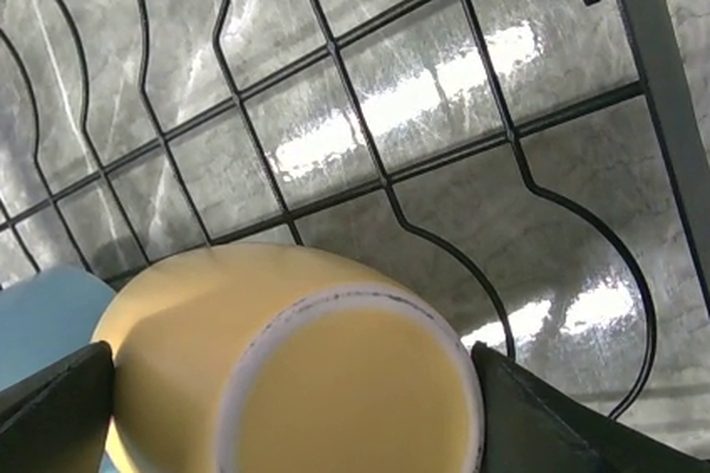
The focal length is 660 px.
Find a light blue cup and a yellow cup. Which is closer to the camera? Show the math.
Light blue cup: at (7, 336), depth: about 22.4 cm
Yellow cup: at (297, 428), depth: about 11.5 cm
Comparison: 11.5 < 22.4
Answer: yellow cup
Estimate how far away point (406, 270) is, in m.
0.207
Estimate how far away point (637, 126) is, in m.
0.156
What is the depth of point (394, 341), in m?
0.118
